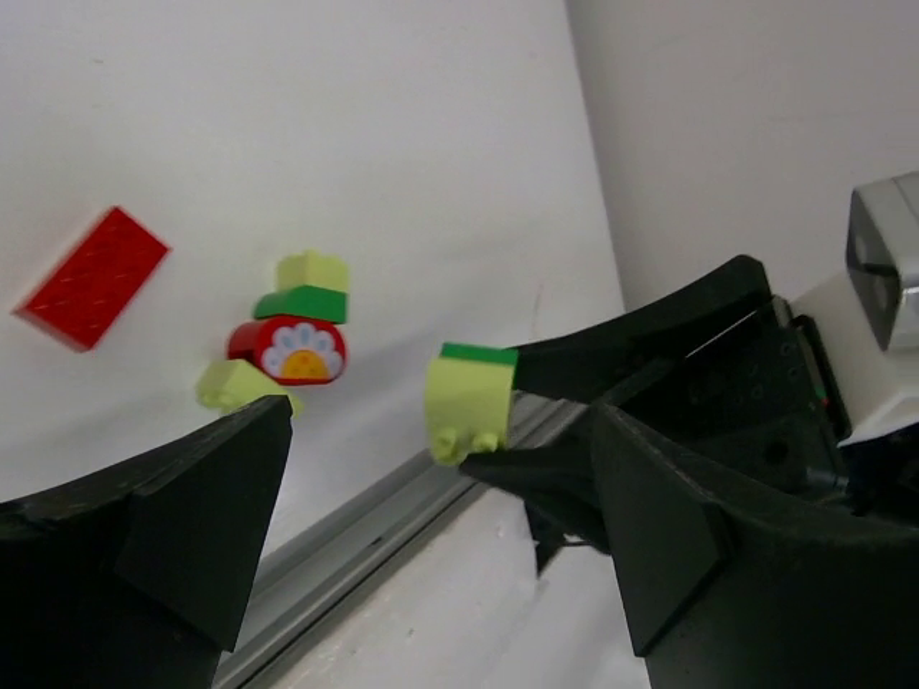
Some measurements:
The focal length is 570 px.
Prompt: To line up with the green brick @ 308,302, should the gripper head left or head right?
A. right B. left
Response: B.

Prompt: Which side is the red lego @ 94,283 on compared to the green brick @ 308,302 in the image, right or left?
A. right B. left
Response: B.

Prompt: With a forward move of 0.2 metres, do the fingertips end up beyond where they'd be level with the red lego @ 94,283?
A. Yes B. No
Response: A.

